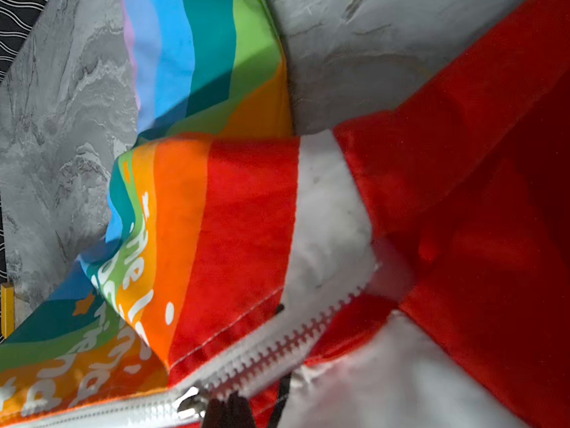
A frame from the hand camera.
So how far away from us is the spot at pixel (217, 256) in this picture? ~0.129 meters
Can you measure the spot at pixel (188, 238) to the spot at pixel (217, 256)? ~0.017 meters
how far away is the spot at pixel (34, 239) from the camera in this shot ~0.448 meters
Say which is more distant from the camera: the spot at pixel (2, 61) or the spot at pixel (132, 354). the spot at pixel (2, 61)
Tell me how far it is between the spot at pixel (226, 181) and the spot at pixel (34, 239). ~0.478 meters
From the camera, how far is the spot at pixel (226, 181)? ~0.131 meters
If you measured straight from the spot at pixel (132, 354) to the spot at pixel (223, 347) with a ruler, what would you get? ~0.079 meters
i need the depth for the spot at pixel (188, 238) ~0.136 meters
